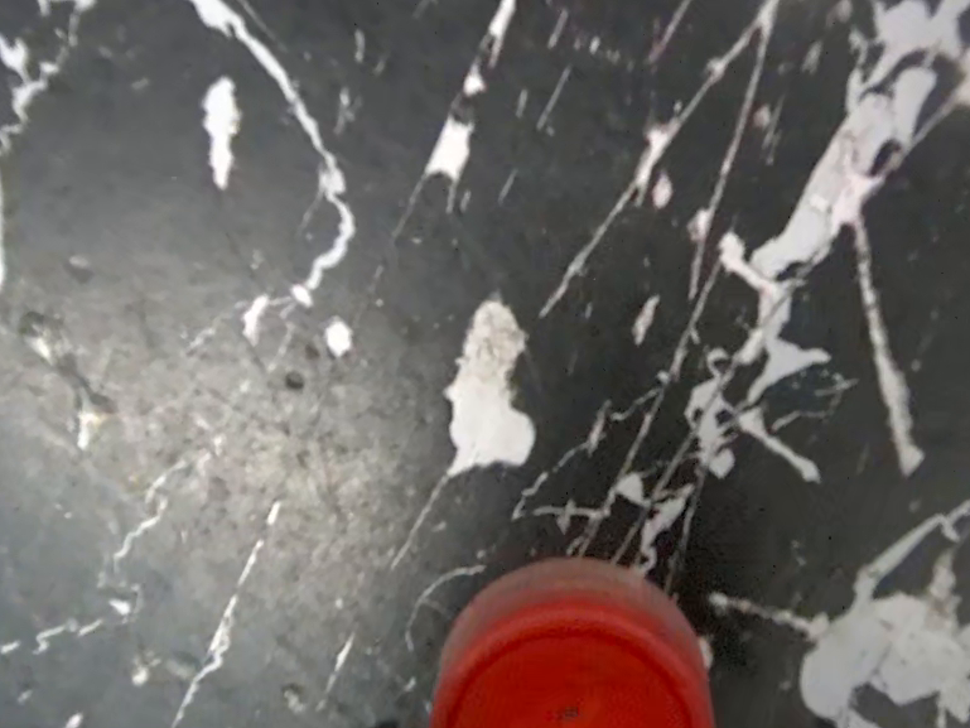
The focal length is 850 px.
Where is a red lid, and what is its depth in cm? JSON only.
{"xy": [574, 700], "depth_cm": 8.8}
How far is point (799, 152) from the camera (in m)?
0.095
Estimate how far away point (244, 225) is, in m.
0.095
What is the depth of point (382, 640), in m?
0.103
